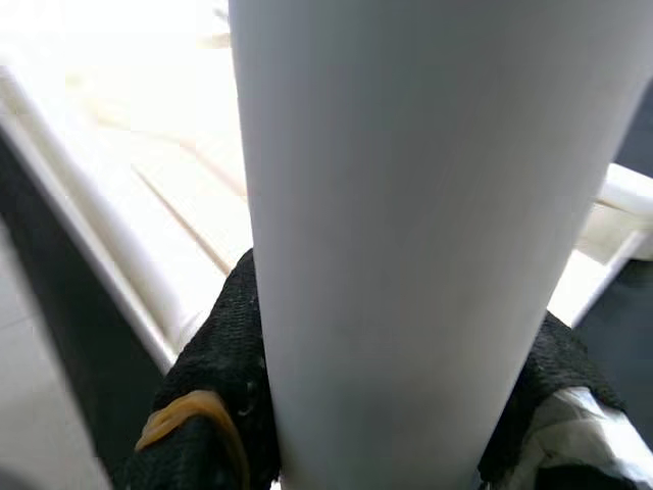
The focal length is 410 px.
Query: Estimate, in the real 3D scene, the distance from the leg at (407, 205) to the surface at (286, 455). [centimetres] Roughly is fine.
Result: 4
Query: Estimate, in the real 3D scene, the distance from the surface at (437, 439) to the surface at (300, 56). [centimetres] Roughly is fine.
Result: 5
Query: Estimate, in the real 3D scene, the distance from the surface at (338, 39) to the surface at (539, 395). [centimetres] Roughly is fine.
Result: 5
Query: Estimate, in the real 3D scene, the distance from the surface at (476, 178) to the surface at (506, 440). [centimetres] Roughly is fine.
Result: 4
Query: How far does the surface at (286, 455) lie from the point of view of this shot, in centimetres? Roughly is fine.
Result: 6
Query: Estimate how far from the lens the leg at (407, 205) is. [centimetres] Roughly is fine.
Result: 5
